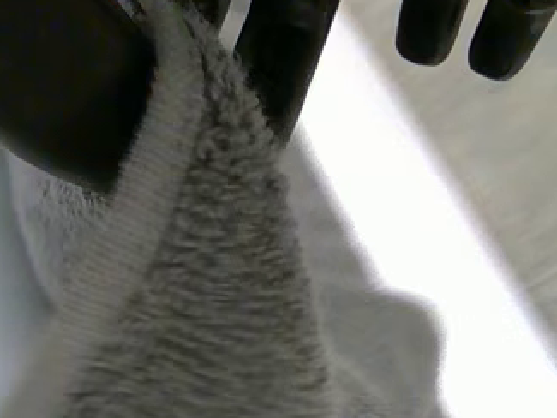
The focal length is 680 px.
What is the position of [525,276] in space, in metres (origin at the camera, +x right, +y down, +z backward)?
(0.253, 0.071, -0.715)

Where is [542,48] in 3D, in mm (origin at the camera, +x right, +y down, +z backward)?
(283, -172, -763)

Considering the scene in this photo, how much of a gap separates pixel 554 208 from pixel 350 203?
27.8 centimetres

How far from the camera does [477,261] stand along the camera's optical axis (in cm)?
68.7

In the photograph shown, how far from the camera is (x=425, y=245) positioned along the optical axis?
2.004ft

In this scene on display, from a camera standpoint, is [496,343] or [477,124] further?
[477,124]

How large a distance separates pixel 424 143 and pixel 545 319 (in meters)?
0.252

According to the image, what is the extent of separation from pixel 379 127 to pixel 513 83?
166 mm

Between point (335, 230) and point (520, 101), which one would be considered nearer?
point (335, 230)

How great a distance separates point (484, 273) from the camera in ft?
2.221

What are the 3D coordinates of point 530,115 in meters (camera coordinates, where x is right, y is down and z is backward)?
(0.269, -0.099, -0.755)

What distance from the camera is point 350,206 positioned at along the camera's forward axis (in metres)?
0.542

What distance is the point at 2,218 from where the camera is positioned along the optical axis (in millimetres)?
259

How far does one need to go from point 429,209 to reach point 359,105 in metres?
0.139

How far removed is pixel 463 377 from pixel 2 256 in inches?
13.91

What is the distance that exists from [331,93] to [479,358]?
0.976 ft

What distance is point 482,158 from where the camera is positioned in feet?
2.564

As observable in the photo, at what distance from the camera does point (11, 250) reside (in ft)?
0.828

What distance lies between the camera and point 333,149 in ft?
1.941

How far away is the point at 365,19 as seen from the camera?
0.950 meters
